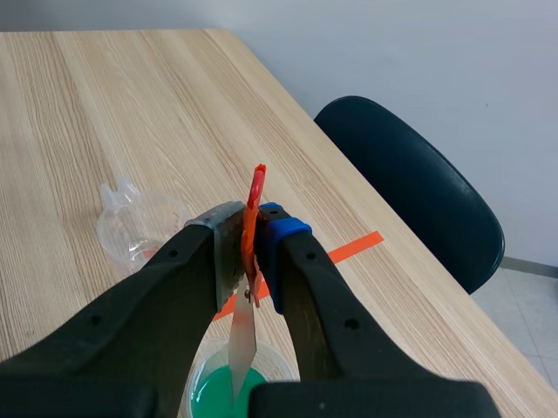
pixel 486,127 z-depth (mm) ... 1018
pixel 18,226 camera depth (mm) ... 415
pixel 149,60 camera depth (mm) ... 694
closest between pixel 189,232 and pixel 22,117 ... pixel 189,232
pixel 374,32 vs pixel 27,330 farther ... pixel 374,32
